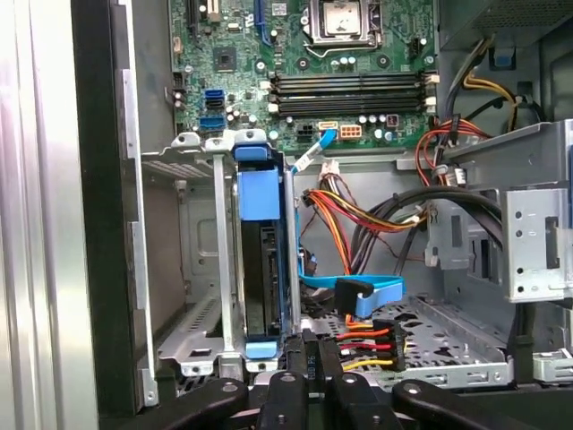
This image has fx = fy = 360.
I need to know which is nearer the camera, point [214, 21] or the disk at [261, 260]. disk at [261, 260]
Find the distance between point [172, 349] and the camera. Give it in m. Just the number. 0.204
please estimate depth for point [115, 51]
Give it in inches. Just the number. 6.9
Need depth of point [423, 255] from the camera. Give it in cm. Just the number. 35.2
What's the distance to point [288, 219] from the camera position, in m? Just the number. 0.203
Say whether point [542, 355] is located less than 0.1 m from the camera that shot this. nope
